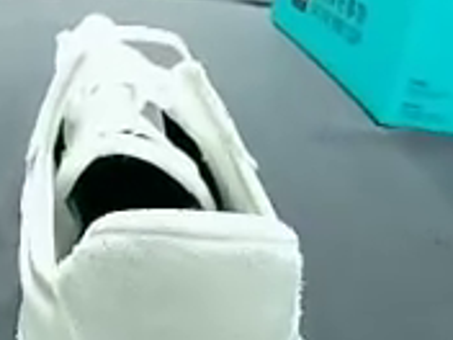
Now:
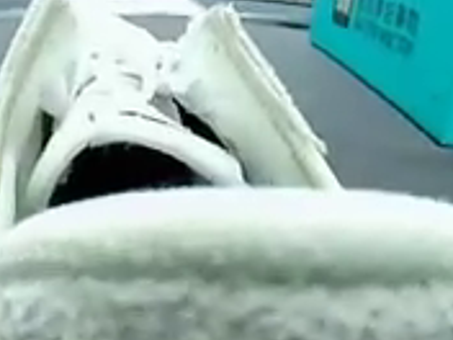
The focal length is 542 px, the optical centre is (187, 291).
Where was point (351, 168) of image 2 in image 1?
[300, 148]
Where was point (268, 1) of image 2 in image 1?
out of view
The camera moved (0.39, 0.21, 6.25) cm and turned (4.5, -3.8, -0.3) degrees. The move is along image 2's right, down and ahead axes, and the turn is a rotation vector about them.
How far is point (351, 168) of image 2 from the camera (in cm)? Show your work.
Same point in image 1: (300, 148)
Lens distortion: too large to triangulate
Estimated depth ≈ 32.1 cm
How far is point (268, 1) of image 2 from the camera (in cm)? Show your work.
Same point in image 1: out of view, so can't triangulate
Estimated depth ≈ 111.7 cm
